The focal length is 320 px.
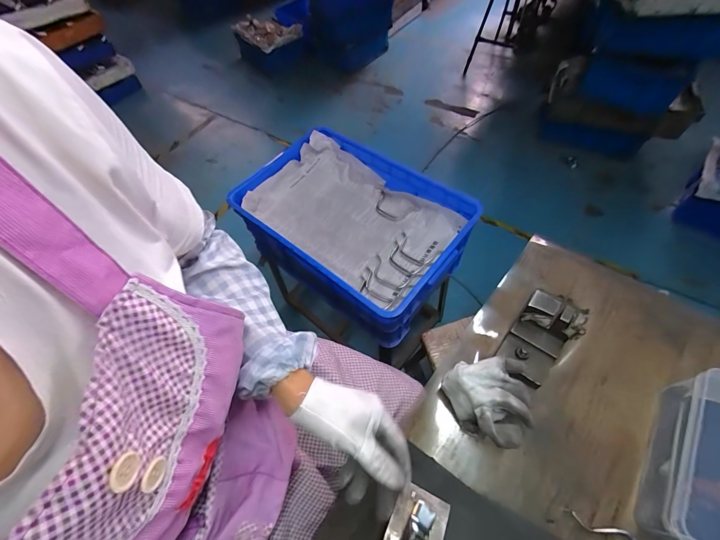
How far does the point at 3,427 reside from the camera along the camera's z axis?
0.543ft

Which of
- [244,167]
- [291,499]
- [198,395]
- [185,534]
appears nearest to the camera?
[198,395]

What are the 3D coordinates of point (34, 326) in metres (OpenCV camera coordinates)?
(-0.175, 0.030, 0.173)

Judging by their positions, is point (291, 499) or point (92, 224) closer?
point (92, 224)

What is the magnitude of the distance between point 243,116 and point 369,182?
5.449 ft

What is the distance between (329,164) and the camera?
36.16 inches

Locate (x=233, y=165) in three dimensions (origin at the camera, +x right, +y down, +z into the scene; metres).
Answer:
(-0.826, -0.680, 2.108)

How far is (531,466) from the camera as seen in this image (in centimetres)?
37.4

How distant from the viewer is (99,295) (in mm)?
194

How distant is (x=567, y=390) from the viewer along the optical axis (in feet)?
1.357

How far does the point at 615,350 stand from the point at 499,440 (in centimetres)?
22.9

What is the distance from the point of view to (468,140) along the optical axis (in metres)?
2.005

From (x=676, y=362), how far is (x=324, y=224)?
0.716 metres

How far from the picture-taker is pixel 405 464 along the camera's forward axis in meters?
0.301

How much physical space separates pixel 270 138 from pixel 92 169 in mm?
2004

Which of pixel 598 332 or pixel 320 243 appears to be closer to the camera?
pixel 598 332

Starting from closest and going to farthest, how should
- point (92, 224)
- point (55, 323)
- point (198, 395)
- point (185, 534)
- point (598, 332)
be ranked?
point (55, 323) → point (92, 224) → point (198, 395) → point (185, 534) → point (598, 332)

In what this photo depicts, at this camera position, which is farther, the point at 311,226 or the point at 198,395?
the point at 311,226

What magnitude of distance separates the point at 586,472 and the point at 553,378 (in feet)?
0.342

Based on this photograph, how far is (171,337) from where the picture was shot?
226mm

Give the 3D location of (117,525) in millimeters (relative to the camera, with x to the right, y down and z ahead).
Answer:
(-140, 148, 187)

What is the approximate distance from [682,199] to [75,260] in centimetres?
227.8

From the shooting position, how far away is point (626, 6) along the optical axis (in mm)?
1237
